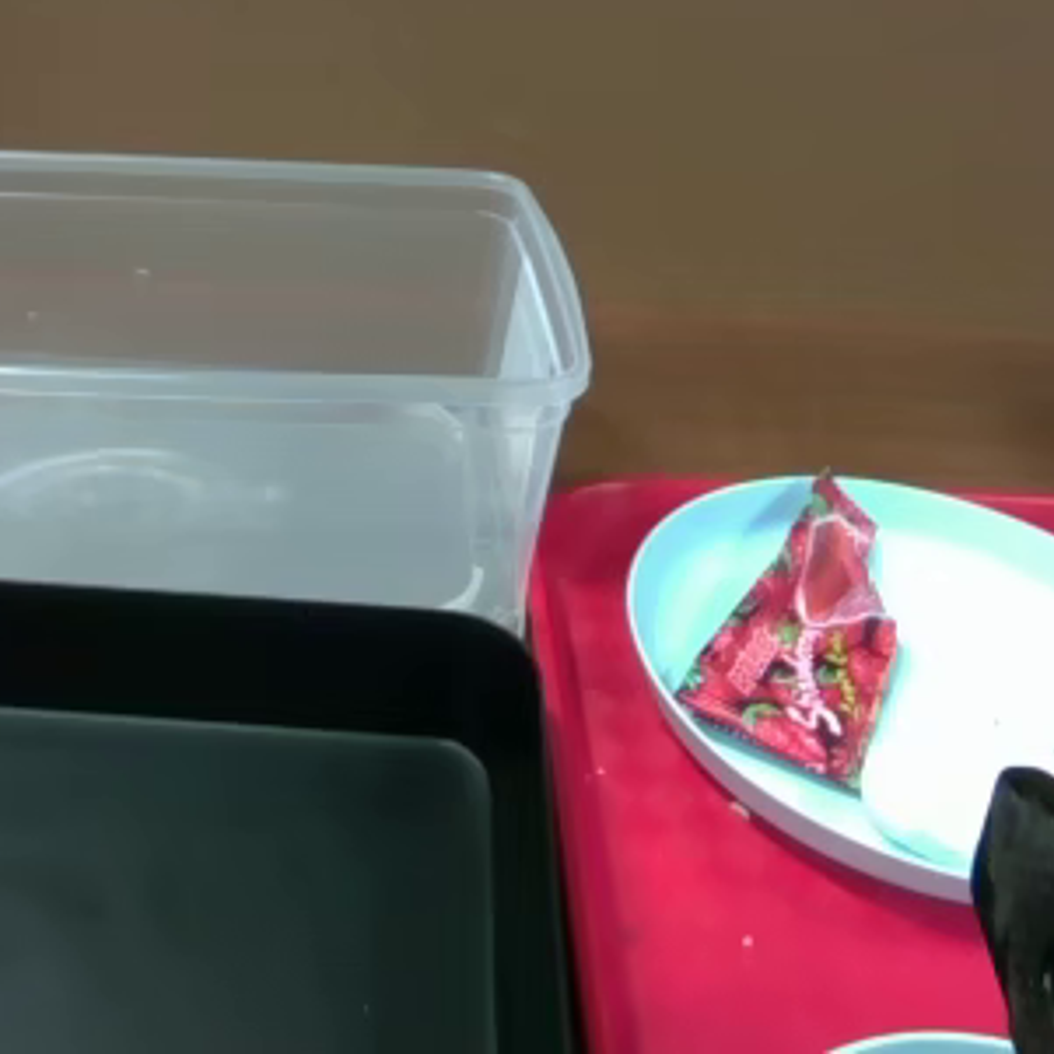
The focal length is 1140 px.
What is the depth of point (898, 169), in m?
0.59
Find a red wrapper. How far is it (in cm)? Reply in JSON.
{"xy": [789, 674], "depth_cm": 34.7}
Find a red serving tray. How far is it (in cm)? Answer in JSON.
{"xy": [751, 950], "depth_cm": 27.5}
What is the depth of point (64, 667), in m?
0.32
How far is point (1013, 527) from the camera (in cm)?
40.8
